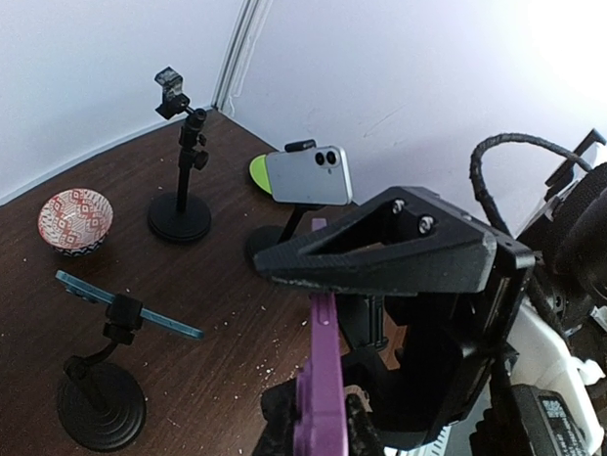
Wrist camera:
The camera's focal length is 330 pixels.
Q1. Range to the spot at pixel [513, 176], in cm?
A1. 63.8 cm

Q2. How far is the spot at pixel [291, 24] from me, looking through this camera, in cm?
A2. 69.9 cm

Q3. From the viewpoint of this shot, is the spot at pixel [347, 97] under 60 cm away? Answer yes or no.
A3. no

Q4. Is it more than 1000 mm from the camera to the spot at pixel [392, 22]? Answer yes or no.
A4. no

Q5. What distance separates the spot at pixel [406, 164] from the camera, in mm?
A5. 748 mm

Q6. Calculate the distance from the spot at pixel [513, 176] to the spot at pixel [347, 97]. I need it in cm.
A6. 43.0 cm

